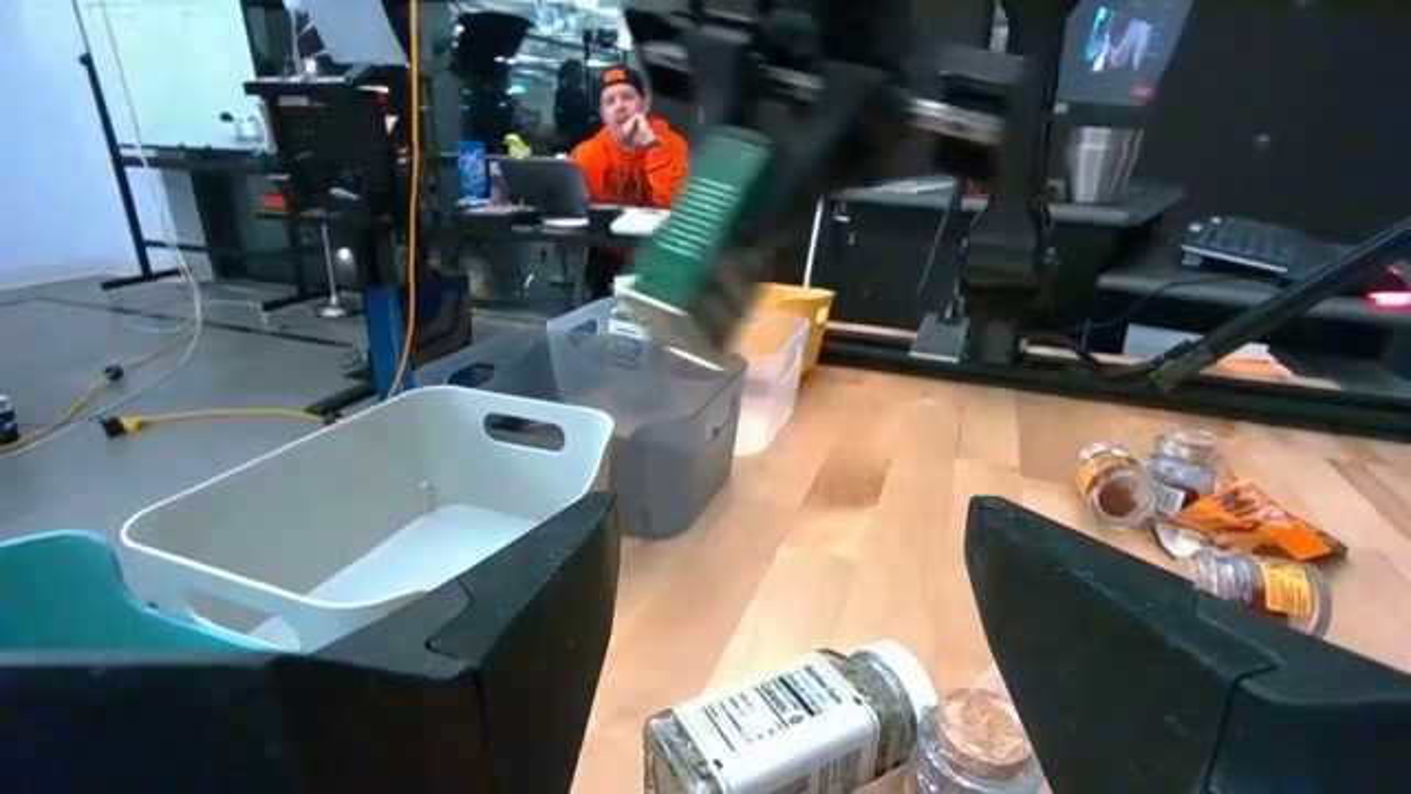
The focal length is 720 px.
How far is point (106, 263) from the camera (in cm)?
388.9
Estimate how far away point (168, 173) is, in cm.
387.1
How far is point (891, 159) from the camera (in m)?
0.304
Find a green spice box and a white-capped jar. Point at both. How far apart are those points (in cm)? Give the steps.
Green spice box: at (702, 217), depth: about 27.4 cm
White-capped jar: at (799, 711), depth: about 25.4 cm
Offset in the image plane: about 18.4 cm
Depth offset = 27.4 - 25.4 = 2.0 cm
Straight-line distance = sqrt(offset in the image plane^2 + depth offset^2) = sqrt(18.4^2 + 2.0^2) = 18.5 cm
